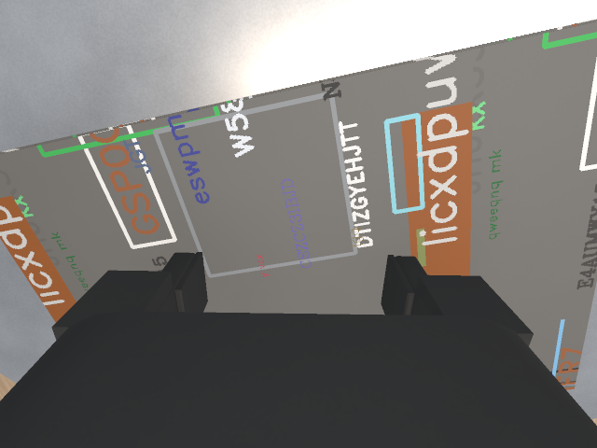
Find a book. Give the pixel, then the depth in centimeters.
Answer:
(341, 190), 11.7 centimeters

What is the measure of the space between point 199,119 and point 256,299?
0.07 m

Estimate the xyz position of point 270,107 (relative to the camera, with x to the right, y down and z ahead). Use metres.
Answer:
(-0.009, -0.037, 0.106)

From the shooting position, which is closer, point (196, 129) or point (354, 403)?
point (354, 403)

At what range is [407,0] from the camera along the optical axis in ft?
0.36

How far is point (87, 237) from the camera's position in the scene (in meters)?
0.13

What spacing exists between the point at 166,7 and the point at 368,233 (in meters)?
0.11

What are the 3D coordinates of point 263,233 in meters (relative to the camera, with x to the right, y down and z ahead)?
(-0.013, 0.004, 0.126)

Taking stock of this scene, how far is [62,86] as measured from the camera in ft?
0.41

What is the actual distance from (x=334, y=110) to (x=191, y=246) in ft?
0.24

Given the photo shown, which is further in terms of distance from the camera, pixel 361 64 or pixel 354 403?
pixel 361 64

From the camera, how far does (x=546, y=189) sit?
115mm

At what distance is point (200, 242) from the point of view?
128mm

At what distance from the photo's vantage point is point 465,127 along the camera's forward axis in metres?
0.11

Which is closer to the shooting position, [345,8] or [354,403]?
[354,403]

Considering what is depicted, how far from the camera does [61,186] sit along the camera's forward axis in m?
0.12

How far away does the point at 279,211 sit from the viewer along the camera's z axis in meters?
0.12

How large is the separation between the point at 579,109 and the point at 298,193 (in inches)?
3.65
